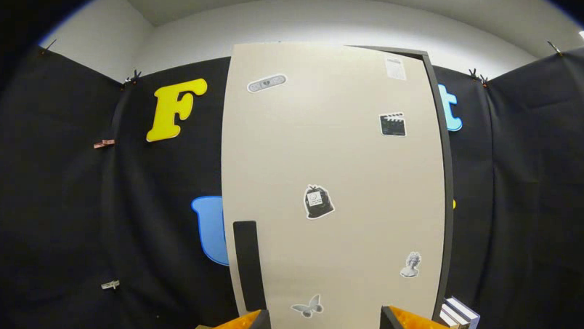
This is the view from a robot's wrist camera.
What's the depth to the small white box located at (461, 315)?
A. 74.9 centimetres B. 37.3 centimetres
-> B
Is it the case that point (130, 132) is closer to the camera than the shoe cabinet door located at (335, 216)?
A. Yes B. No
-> B
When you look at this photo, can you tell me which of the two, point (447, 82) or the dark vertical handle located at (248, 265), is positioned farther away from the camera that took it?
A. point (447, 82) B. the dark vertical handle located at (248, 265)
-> A
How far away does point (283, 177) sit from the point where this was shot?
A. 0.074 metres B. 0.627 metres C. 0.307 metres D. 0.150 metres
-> C
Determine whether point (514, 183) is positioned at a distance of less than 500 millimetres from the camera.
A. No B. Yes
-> A
